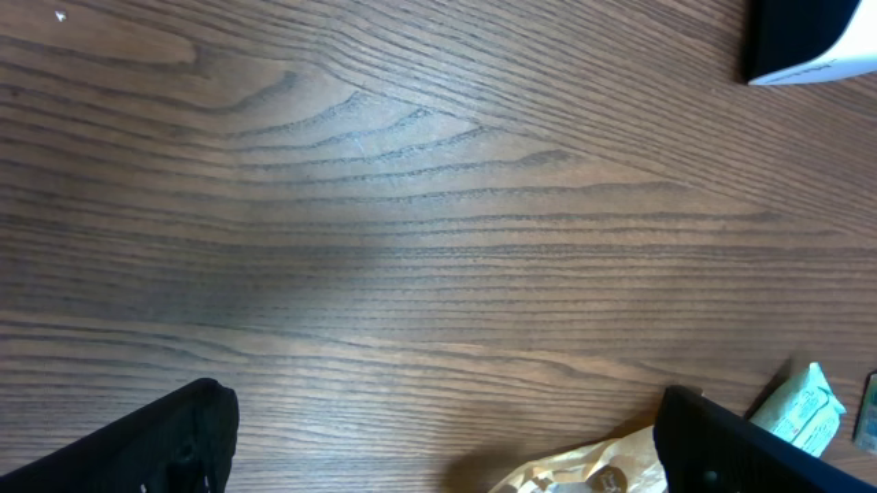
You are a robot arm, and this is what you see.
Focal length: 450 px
What about the green-and-white packet, within 200 mm of the jaw tips? (Y/N)
Answer:
N
